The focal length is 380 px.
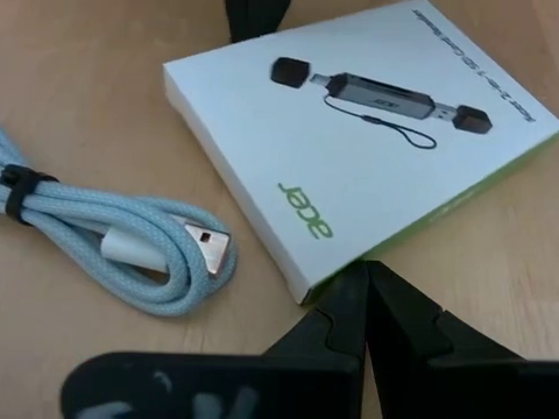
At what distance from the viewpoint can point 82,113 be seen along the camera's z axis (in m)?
0.13

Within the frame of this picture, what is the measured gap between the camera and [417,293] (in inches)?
3.11

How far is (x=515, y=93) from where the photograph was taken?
0.13m

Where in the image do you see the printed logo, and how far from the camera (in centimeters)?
(305,211), 10.1 centimeters

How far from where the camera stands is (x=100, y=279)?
98mm

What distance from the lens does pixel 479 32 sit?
171mm

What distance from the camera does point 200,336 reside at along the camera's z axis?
9.5 centimetres

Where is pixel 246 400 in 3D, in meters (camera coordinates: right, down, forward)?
(-0.003, 0.018, 0.036)

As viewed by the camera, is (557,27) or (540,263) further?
(557,27)

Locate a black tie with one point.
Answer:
[20, 191]

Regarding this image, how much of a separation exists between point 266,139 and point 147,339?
2.43 inches

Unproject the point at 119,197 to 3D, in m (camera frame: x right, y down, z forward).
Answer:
(-0.040, -0.003, 0.098)

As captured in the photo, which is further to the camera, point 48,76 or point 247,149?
point 48,76

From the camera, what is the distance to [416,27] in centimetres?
14.9

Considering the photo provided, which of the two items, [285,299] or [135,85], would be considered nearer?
[285,299]

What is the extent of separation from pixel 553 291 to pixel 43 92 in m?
0.17

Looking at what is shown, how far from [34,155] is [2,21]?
63 millimetres

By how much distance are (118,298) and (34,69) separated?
3.50 inches

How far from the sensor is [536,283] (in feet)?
0.33
